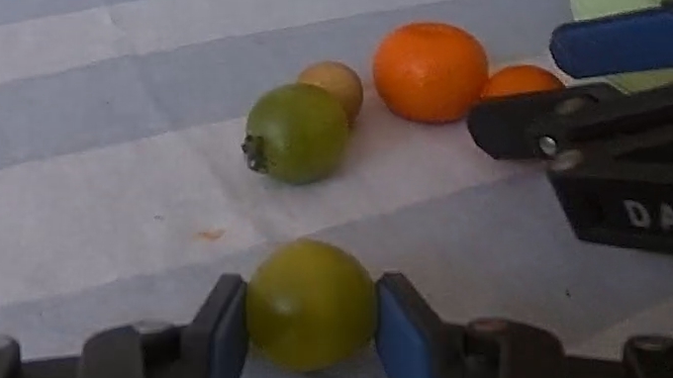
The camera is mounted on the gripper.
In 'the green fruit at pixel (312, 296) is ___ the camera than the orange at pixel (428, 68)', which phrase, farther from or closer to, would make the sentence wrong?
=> Farther from
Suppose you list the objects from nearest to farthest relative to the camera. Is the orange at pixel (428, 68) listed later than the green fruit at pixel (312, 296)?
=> Yes
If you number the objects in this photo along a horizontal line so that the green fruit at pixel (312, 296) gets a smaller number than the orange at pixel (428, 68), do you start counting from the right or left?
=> Left
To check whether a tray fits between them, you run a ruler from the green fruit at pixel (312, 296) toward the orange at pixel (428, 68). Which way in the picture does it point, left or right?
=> Right
